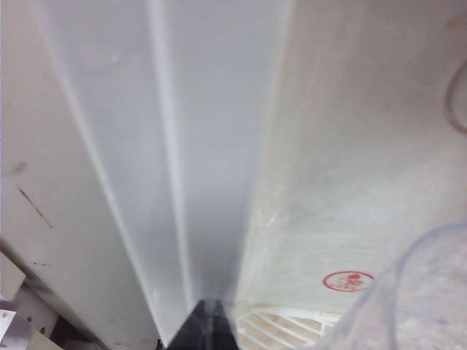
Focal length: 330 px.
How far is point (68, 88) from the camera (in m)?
0.114
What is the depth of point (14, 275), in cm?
22.4
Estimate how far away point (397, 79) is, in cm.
8.9
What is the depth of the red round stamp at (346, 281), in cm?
16.2
